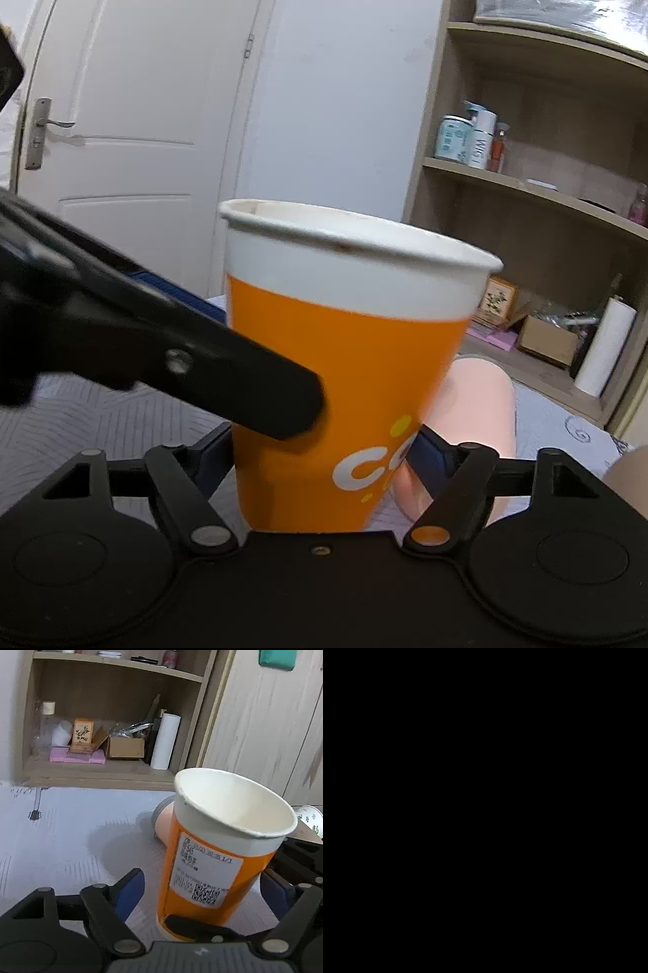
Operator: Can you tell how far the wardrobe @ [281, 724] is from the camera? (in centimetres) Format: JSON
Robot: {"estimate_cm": 69.4}
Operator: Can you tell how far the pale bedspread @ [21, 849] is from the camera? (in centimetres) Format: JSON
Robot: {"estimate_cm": 24.8}
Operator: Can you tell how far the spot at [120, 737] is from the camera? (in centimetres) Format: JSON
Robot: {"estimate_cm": 76.0}
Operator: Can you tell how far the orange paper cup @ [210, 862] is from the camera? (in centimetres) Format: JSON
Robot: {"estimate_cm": 13.4}
